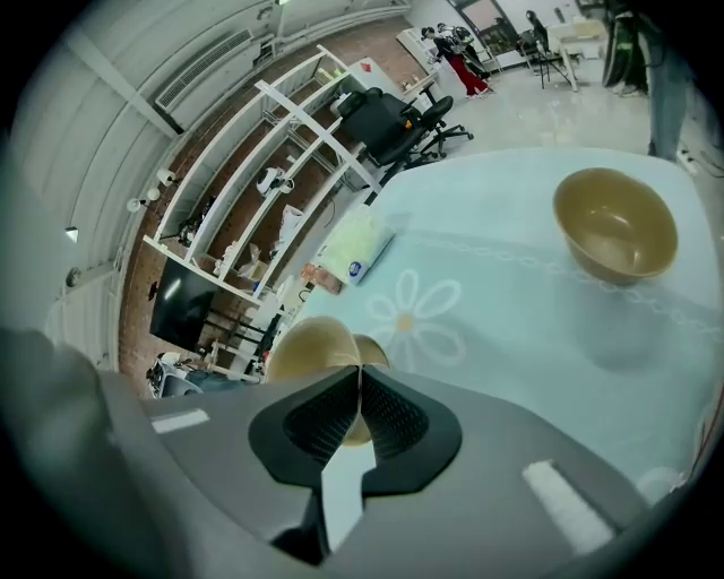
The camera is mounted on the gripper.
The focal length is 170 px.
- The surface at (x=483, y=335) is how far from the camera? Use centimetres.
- About 14.2 cm
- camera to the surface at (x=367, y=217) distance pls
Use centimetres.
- About 29.0 cm
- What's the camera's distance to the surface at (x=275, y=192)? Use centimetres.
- About 151.5 cm
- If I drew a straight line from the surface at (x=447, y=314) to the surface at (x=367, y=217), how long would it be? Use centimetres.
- About 20.8 cm
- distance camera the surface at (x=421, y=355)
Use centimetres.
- About 17.7 cm
